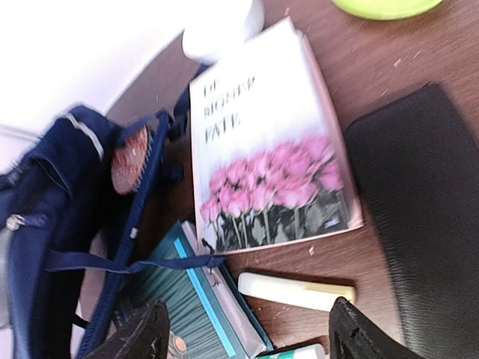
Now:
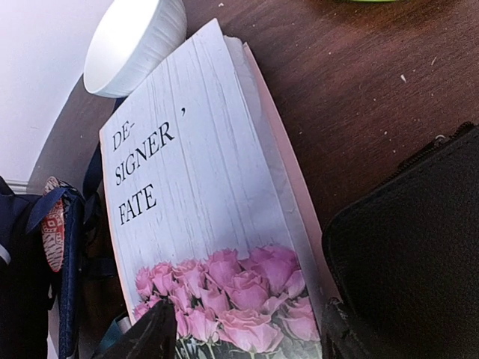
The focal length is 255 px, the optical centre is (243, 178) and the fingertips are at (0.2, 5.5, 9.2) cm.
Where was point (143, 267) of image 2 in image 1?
[220, 166]
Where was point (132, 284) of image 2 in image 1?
[206, 184]
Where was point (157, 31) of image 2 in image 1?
[249, 22]
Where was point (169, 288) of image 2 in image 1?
[241, 175]
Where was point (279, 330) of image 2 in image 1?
[316, 186]
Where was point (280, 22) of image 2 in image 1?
[326, 27]
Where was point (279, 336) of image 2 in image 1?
[316, 190]
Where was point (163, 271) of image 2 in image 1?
[238, 165]
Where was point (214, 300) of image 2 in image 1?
[274, 175]
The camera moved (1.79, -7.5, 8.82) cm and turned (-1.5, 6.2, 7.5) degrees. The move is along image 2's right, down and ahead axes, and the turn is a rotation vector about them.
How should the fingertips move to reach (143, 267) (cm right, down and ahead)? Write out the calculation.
Match in image 1: (220, 166)
Lens distortion: too large to triangulate
Depth by eye ≈ 16.1 cm
Right of the camera ≈ -7.0 cm
Down from the camera ≈ 6.3 cm
From the fingertips = (right, down, depth) - fingertips = (-7.0, 6.3, 16.1) - (0.2, 5.5, 9.2) = (-7.2, 0.8, 6.9) cm
Between the fingers? no
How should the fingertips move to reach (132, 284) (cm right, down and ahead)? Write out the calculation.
Match in image 1: (206, 184)
Lens distortion: too large to triangulate
Depth by eye ≈ 16.8 cm
Right of the camera ≈ -8.3 cm
Down from the camera ≈ 8.1 cm
From the fingertips = (right, down, depth) - fingertips = (-8.3, 8.1, 16.8) - (0.2, 5.5, 9.2) = (-8.5, 2.6, 7.6) cm
Between the fingers? no
